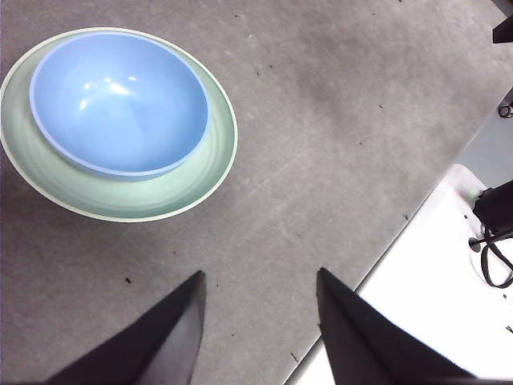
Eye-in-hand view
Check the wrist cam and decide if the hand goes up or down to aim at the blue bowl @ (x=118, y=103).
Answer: Up.
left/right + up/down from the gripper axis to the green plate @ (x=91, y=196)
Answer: Left by 139 millimeters and down by 35 millimeters.
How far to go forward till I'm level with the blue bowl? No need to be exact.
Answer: 250 millimeters.
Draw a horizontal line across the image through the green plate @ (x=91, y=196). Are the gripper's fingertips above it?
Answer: No.
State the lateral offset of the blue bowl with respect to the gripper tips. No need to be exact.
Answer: Left by 138 millimeters.
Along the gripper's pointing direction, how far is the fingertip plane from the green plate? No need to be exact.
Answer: 171 millimeters.
